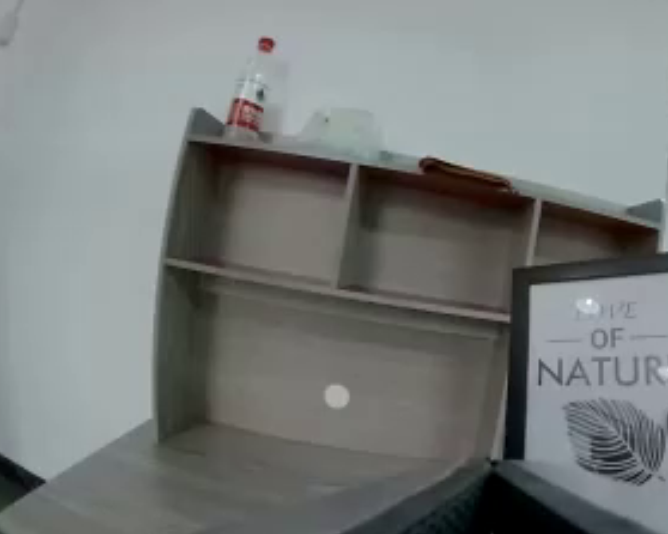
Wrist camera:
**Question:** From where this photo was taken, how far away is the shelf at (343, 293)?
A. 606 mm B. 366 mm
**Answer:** A

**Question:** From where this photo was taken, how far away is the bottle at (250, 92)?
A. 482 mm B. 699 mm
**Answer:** B

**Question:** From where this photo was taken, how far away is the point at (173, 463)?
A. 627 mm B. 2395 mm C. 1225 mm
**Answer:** A

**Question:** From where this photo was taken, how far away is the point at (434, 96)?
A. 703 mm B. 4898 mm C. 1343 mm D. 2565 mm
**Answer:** A

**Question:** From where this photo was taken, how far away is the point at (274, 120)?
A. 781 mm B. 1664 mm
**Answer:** A

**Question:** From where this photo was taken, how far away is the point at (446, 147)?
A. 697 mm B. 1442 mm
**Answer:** A

